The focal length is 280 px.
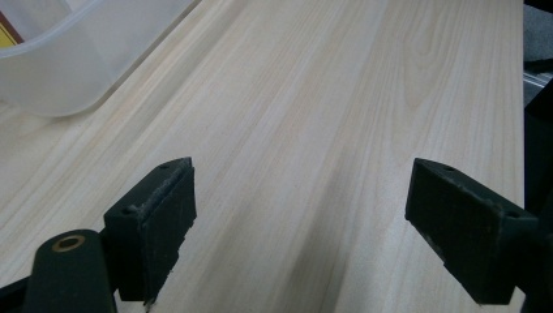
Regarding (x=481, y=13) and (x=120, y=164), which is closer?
(x=120, y=164)

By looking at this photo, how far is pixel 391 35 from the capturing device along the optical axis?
203 millimetres

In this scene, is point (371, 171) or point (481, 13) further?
point (481, 13)

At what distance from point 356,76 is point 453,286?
12.5 cm

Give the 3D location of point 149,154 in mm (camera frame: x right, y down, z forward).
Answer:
(-63, -1, 141)

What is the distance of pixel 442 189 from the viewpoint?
0.08 metres

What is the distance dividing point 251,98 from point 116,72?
0.236ft

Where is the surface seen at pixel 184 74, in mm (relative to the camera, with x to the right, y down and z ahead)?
(-54, -48, 167)

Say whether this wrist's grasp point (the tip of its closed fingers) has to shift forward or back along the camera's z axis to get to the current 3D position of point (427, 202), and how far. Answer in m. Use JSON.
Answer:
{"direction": "back", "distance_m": 0.026}

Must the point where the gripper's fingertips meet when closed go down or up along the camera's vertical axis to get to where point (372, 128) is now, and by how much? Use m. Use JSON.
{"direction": "up", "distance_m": 0.022}

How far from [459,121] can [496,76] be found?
0.189 ft

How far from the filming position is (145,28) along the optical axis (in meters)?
0.15

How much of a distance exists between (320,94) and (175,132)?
86mm

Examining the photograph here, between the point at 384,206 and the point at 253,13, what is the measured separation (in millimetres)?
156

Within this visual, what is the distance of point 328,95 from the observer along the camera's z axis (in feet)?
0.56

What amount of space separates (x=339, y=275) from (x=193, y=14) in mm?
184

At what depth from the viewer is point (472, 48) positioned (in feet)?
0.67

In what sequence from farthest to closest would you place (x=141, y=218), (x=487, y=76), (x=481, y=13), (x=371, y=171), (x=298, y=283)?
1. (x=481, y=13)
2. (x=487, y=76)
3. (x=371, y=171)
4. (x=298, y=283)
5. (x=141, y=218)

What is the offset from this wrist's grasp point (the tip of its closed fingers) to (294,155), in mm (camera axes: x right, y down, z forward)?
(-1, -7, 36)

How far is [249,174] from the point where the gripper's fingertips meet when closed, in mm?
37

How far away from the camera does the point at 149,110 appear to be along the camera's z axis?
0.15 meters

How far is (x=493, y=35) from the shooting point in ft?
0.70

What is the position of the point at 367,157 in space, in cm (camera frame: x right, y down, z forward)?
(5.0, 0.1, 15.2)

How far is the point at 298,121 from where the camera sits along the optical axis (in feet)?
0.52

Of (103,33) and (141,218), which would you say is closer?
(141,218)

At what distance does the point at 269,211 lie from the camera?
0.13m

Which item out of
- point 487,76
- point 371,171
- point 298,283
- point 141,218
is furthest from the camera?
point 487,76
